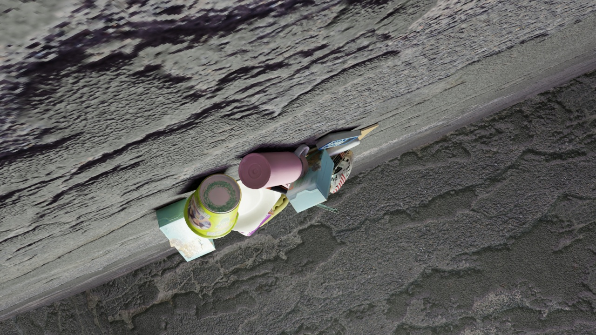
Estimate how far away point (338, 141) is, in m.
0.93
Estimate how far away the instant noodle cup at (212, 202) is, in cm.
83.0
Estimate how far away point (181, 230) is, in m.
0.95
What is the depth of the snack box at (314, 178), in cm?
95.4
